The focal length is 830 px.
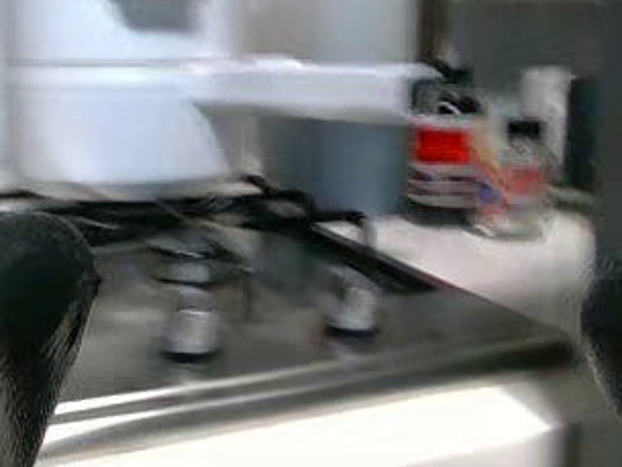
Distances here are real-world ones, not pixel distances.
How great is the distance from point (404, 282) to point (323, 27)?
0.288 meters

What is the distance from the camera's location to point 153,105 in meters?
0.549

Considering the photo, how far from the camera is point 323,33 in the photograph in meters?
0.682

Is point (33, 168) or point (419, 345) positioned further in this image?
point (33, 168)

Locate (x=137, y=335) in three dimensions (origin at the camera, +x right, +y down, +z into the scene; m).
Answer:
(-0.080, 0.046, 0.373)

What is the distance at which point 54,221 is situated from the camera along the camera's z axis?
9.7 cm

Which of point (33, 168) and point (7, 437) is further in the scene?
point (33, 168)

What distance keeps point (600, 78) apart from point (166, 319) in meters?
0.224

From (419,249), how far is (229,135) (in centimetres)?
16.2

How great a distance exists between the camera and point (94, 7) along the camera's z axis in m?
0.529

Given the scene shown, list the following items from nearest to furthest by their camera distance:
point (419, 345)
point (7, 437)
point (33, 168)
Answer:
point (7, 437), point (419, 345), point (33, 168)

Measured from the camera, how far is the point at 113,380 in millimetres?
327

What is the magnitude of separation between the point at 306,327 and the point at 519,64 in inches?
24.87

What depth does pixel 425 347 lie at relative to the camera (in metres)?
0.371

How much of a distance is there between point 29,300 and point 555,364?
1.085 ft

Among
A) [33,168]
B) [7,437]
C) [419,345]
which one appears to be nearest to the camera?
[7,437]

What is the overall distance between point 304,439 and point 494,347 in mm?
106

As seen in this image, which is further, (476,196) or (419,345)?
(476,196)

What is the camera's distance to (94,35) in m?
0.534

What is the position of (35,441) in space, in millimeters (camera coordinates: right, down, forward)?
(-29, 22, 87)

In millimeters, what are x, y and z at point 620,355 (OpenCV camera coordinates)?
(35, 14, 96)

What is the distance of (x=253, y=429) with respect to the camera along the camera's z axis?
1.043 ft

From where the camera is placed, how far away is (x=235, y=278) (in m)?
0.450
